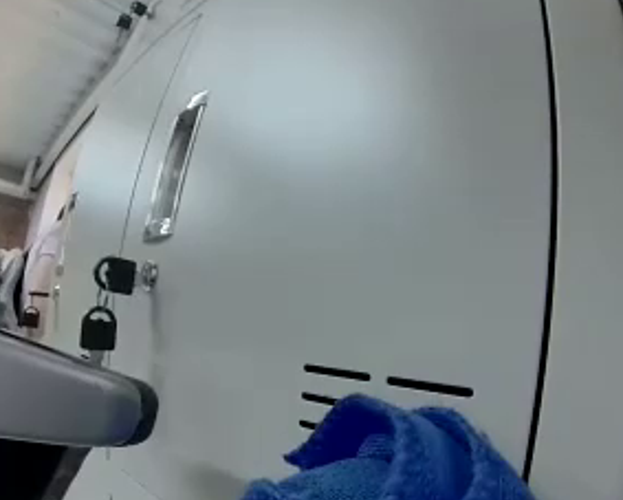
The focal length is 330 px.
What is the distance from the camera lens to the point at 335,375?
0.373ft

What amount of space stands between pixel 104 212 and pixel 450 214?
337 mm

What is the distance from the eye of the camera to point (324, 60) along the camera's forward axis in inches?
6.91

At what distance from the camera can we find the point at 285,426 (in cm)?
12.2

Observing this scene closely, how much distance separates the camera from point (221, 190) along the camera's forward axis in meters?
0.20

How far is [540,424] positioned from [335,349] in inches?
2.91

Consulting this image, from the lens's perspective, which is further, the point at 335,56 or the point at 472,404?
the point at 335,56

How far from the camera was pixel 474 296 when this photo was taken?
0.301 ft

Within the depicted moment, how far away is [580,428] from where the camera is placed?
60 millimetres

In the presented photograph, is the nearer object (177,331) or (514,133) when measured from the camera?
(514,133)

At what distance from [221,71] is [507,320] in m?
0.25

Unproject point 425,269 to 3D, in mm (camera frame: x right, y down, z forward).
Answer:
(37, 5, 105)

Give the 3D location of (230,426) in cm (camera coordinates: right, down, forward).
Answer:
(-4.1, 7.9, 14.2)

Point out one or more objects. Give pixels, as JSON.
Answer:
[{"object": "cloth", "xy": [388, 494]}]

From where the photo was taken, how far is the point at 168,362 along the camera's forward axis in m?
0.19

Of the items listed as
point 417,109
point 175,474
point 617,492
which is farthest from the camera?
point 175,474

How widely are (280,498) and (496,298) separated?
84 mm

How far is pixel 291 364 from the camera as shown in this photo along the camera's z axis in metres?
0.13
